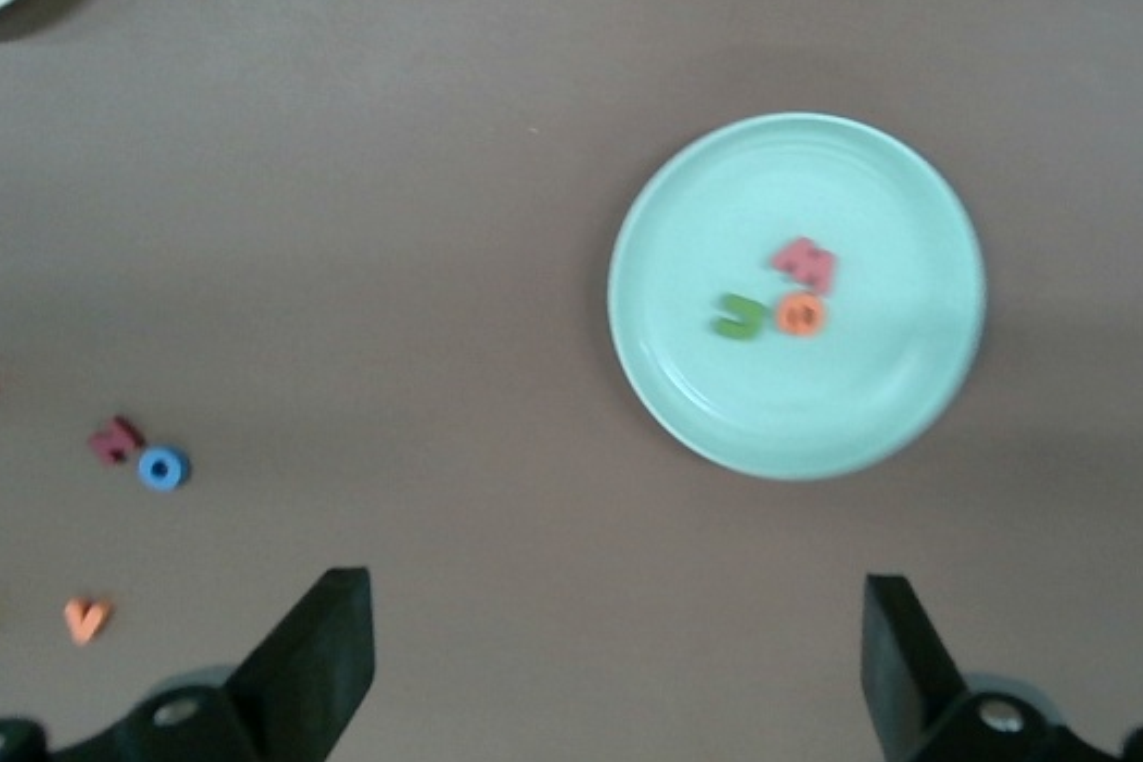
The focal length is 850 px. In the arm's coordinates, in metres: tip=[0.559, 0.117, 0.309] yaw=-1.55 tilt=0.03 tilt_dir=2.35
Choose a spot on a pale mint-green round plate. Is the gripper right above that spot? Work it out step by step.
Pale mint-green round plate: pixel (773, 403)
Spot straight below the gripper: (669, 315)
Error right in the image: about 0.059 m
Error up in the image: about -0.051 m
Image right, in the arm's axes = (cos(yaw), sin(yaw)) = (cos(-1.55), sin(-1.55)) = (0.021, -1.000)
Image up, in the arm's axes = (-sin(yaw), cos(yaw)) = (1.000, 0.021)
Move = error right * image right + error up * image up = 0.059 * (0.021, -1.000) + (-0.051) * (1.000, 0.021) = (-0.050, -0.060) m
New position = tip + move = (0.559, 0.117) + (-0.050, -0.060) = (0.509, 0.057) m
Distance to move = sqrt((-0.050)^2 + (-0.060)^2) = 0.078 m
Lined up (within 0.02 m)? 0.078 >= 0.02, so no
